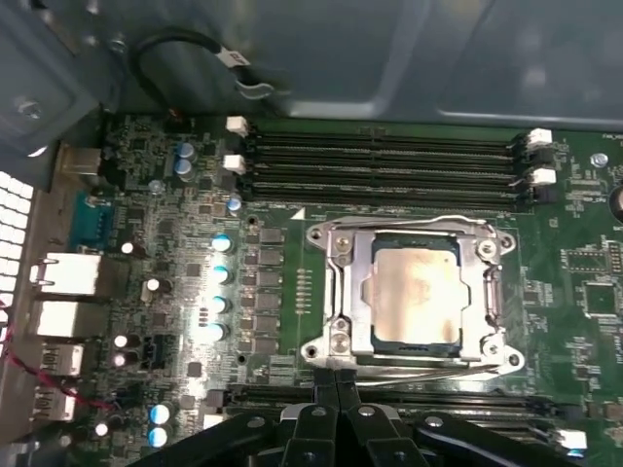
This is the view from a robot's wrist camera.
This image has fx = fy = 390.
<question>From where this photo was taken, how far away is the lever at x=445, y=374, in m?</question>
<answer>0.174 meters.</answer>
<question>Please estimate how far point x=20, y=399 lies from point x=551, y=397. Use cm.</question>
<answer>22.7 centimeters</answer>
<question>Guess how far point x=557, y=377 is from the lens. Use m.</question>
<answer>The depth is 0.177 meters.</answer>
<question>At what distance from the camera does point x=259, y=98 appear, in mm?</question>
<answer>Its depth is about 190 millimeters.</answer>
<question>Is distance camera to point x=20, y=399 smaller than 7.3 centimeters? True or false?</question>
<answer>false</answer>
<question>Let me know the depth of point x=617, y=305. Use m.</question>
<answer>It's about 0.184 meters away.</answer>
